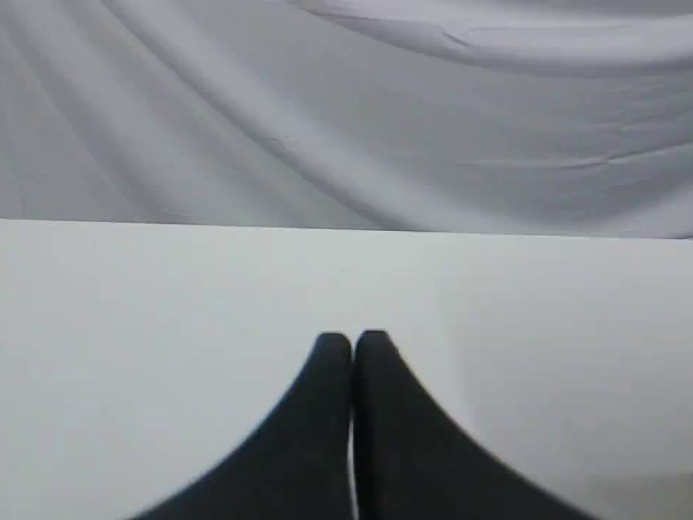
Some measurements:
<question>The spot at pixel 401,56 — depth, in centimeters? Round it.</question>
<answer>About 104 centimeters.</answer>
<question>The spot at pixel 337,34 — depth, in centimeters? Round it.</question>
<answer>About 103 centimeters.</answer>
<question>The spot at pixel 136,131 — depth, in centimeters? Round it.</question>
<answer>About 113 centimeters.</answer>
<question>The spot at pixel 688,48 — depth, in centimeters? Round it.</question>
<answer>About 100 centimeters.</answer>
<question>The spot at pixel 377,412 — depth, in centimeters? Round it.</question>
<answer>About 9 centimeters.</answer>
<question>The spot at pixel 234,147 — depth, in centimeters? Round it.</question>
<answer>About 115 centimeters.</answer>
